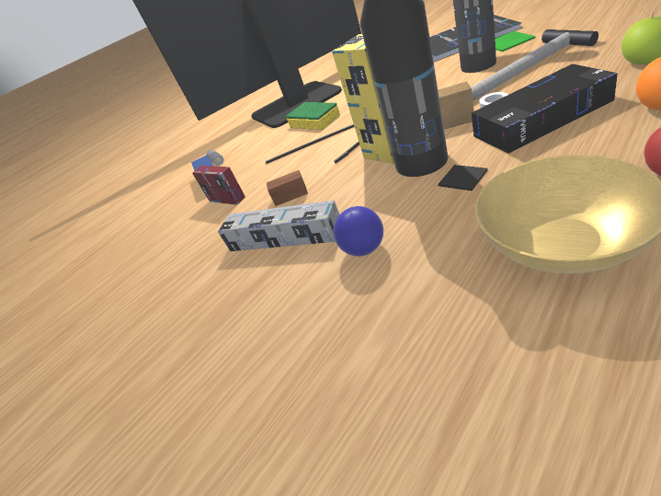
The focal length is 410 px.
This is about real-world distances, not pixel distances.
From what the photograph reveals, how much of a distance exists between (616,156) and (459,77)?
0.450 m

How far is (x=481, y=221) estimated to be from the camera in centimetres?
46.8

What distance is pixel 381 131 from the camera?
2.244 ft

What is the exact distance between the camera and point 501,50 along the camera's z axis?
3.079 ft

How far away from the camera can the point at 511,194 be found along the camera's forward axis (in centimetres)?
51.0

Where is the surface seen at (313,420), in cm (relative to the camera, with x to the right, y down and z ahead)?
(-1.7, 16.7, 40.1)

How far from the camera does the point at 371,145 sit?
0.724 m

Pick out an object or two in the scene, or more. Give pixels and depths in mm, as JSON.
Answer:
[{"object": "hammer", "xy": [536, 56], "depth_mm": 817}, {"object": "tile", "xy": [512, 40], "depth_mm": 957}, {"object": "ball", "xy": [358, 231], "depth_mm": 514}]

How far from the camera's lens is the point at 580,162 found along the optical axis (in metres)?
0.483

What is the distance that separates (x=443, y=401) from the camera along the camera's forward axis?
37.3cm

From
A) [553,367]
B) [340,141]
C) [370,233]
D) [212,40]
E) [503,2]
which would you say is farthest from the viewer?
[503,2]

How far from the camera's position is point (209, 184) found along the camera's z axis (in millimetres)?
784

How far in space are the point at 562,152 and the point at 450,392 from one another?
0.413 m

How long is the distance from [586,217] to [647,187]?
0.217ft

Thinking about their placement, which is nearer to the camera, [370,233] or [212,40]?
[370,233]

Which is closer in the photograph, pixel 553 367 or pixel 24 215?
pixel 553 367

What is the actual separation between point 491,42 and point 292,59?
0.462m

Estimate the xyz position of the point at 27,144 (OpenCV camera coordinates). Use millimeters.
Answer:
(-1310, -445, 1803)
